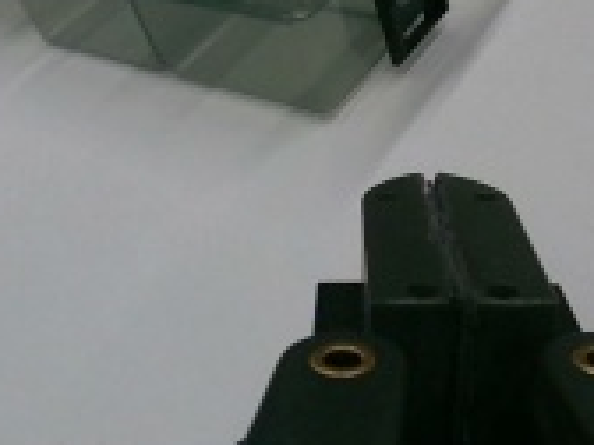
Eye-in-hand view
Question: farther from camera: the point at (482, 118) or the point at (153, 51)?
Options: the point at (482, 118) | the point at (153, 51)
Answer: the point at (153, 51)

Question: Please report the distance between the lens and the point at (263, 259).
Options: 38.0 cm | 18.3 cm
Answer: 18.3 cm

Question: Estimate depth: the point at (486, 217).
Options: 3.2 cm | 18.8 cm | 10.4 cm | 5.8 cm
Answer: 10.4 cm

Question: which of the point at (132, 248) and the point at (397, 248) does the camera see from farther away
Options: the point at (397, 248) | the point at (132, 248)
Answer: the point at (132, 248)

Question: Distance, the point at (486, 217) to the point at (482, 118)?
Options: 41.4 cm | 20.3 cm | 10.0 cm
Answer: 10.0 cm

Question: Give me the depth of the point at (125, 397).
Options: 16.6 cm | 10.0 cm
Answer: 16.6 cm

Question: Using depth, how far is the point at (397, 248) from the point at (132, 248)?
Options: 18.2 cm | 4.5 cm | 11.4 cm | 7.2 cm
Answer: 11.4 cm

